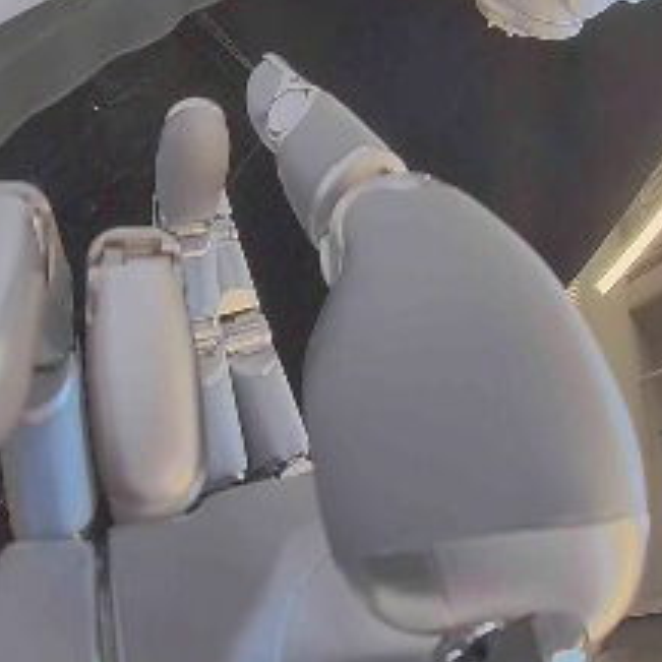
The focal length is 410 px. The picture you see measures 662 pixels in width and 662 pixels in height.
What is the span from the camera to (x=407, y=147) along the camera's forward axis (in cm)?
99.2

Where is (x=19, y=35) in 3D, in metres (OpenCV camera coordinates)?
(-0.176, -0.124, 0.162)

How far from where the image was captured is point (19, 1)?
14.0cm

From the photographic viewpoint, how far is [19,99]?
197 mm

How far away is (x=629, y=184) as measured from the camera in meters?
1.037

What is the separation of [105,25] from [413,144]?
0.884 metres

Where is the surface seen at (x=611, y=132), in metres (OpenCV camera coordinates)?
(0.819, -0.421, 0.963)

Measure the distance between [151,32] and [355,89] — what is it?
0.728 meters

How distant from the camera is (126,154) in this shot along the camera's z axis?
0.643 metres

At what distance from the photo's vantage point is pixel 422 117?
3.167 ft

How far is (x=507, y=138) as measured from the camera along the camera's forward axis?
987 millimetres

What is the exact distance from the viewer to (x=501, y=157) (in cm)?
101.2

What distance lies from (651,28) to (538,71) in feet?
1.285

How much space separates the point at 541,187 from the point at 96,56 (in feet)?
3.714

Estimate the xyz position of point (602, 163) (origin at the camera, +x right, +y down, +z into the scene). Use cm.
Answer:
(80.4, -36.0, 100.8)

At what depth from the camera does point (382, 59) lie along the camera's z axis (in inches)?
35.33

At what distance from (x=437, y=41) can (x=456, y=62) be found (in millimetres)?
65

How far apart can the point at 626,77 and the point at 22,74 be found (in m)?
1.315
